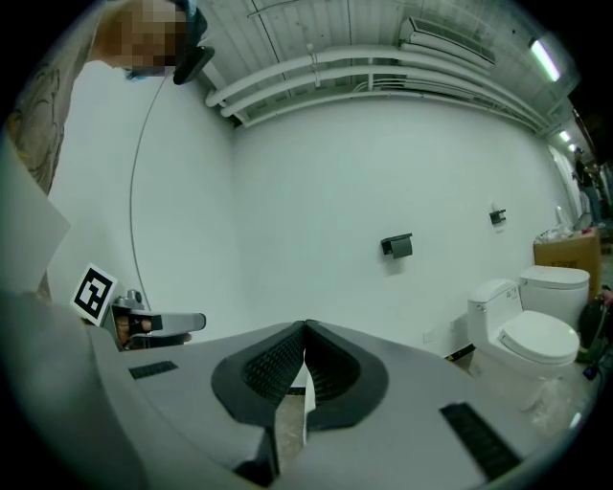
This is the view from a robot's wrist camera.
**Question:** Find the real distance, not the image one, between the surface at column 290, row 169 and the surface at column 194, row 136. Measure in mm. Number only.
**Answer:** 811

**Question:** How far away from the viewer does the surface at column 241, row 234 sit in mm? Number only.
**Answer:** 1100

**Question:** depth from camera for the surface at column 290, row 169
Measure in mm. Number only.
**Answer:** 1078

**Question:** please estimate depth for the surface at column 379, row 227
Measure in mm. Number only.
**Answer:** 900

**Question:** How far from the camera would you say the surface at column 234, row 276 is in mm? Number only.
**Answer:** 999

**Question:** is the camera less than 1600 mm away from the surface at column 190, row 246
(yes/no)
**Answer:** yes

